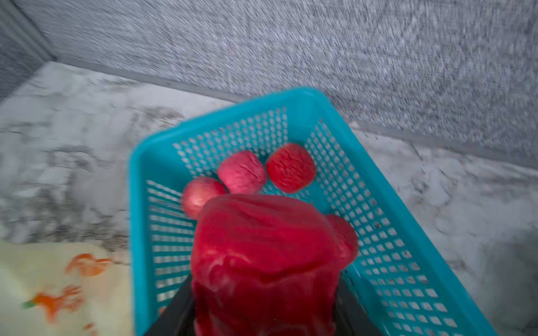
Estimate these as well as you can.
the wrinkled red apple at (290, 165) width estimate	3 in
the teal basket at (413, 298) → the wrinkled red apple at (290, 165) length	8 in
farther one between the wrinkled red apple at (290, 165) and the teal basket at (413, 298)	the wrinkled red apple
